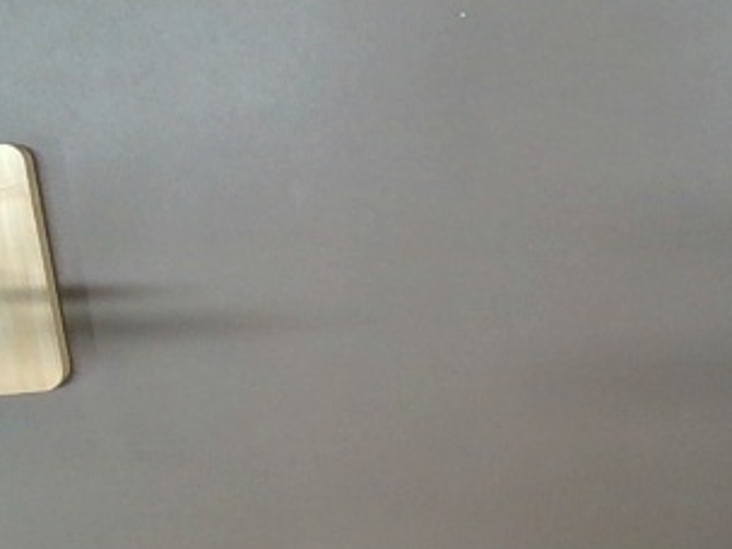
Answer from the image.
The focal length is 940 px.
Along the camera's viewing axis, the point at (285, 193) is 60.3 centimetres out.
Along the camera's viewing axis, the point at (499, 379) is 60.8 centimetres out.
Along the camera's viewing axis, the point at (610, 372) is 60.0 centimetres out.
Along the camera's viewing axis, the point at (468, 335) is 60.5 centimetres out.
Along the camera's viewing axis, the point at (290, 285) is 61.2 centimetres out.
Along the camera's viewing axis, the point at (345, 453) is 62.5 centimetres out.
